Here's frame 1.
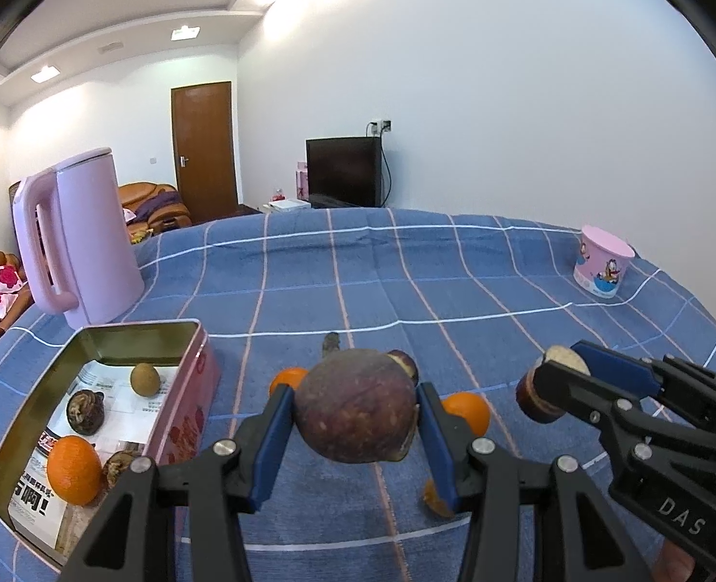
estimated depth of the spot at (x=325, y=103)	193 centimetres
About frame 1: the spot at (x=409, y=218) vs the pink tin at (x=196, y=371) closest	the pink tin at (x=196, y=371)
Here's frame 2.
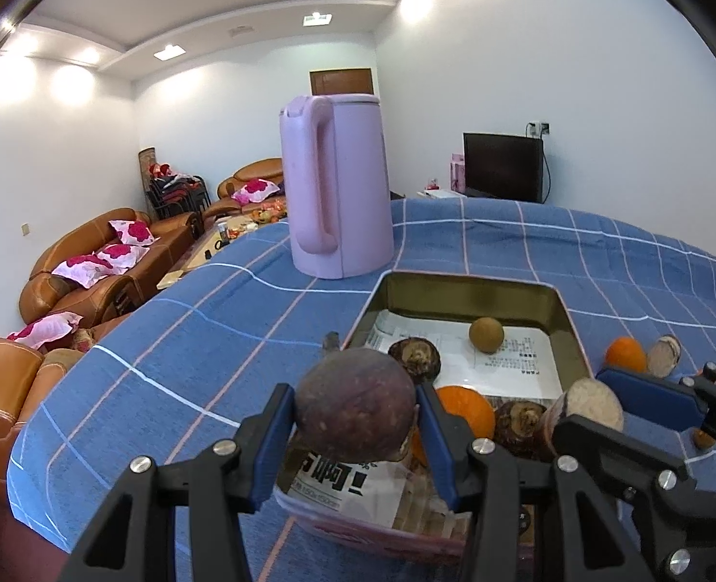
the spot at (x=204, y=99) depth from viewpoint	307 centimetres
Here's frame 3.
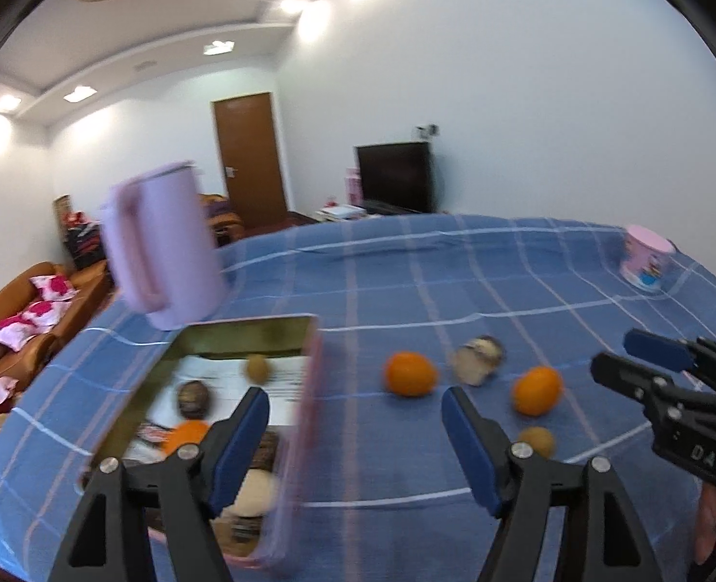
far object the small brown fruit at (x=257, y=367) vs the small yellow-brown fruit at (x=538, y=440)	the small brown fruit
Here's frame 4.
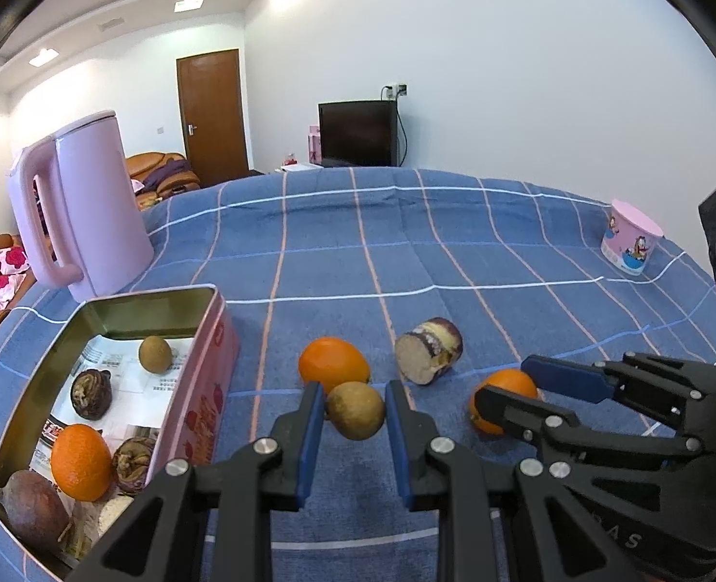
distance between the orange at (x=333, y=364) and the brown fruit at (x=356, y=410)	5 centimetres
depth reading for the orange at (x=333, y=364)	15 centimetres
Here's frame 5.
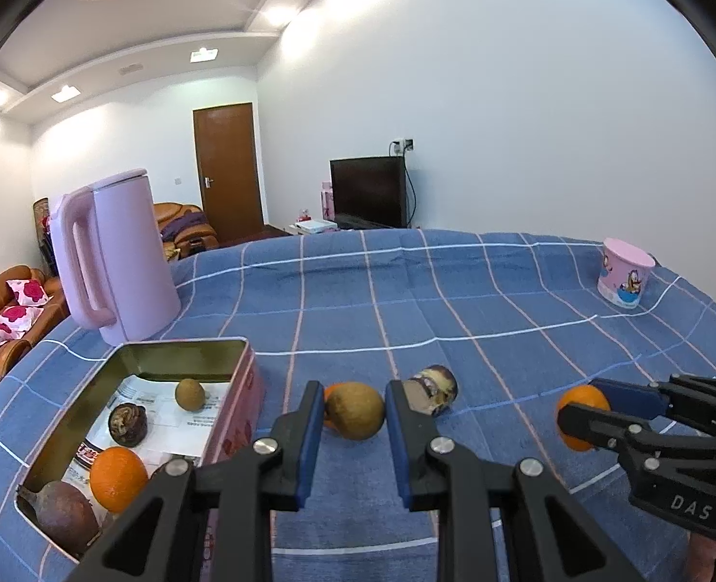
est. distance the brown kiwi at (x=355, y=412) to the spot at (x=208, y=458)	9 centimetres
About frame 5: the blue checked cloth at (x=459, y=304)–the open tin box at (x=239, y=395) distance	28 centimetres
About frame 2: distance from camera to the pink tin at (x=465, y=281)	23 centimetres
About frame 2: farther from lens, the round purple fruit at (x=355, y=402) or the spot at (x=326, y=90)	the spot at (x=326, y=90)
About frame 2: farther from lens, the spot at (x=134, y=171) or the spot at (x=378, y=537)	the spot at (x=134, y=171)
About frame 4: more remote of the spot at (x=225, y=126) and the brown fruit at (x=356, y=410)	the spot at (x=225, y=126)
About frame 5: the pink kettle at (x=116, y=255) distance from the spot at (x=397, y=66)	187 centimetres
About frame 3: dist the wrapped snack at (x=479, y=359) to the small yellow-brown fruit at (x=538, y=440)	8 centimetres
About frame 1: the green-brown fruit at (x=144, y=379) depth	17 centimetres
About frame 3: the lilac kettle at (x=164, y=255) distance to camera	31 centimetres
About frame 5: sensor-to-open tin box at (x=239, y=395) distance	17 centimetres
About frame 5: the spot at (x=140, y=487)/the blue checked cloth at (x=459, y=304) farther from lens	the blue checked cloth at (x=459, y=304)
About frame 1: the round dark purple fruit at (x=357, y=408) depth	9 centimetres
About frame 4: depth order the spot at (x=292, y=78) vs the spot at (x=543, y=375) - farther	the spot at (x=292, y=78)
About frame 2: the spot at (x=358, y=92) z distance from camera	362 centimetres
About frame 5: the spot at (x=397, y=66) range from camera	144 centimetres
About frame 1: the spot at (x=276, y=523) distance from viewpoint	11 centimetres
